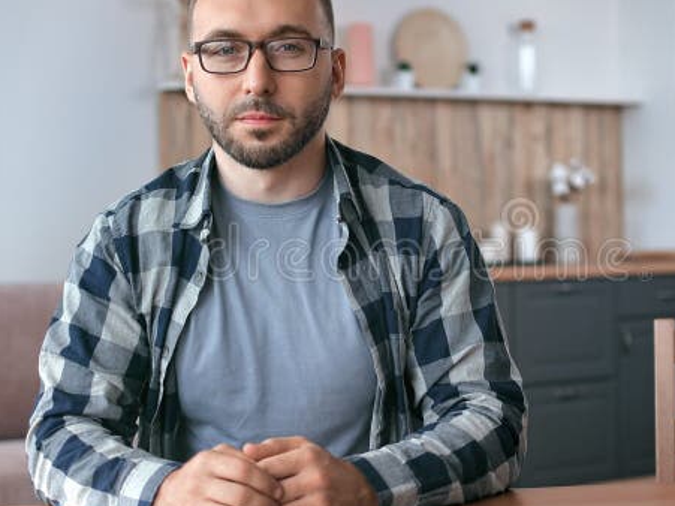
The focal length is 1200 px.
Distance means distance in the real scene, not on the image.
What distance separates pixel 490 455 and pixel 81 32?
3156 mm

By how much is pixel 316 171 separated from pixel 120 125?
273cm

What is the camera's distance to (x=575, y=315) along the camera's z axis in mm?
4380

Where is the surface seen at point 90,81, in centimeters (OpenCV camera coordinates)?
(-85, -59, 421)

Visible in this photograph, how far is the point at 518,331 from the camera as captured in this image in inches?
168

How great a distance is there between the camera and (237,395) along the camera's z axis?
153cm

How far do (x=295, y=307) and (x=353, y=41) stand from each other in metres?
3.08

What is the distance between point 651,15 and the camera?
4939 millimetres

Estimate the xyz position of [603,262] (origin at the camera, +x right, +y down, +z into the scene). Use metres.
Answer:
(1.10, 0.04, 4.92)

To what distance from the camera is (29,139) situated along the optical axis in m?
4.14

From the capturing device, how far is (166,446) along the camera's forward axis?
1.55 m

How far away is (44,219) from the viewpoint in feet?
13.7

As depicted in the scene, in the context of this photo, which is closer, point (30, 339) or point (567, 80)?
point (30, 339)

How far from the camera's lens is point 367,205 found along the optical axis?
1626 mm

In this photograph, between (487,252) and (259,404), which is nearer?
(259,404)

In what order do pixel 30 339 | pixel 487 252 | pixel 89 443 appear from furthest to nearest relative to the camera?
pixel 487 252 → pixel 30 339 → pixel 89 443

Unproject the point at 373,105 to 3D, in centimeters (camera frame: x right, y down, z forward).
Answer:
(14, -56, 460)

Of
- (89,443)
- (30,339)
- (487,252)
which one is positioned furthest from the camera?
(487,252)

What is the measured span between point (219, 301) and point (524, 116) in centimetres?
355

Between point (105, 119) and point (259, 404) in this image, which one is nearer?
point (259, 404)

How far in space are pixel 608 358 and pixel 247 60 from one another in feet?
10.5

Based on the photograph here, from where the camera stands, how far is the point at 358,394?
1535 mm

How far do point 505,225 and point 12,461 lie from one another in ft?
7.66
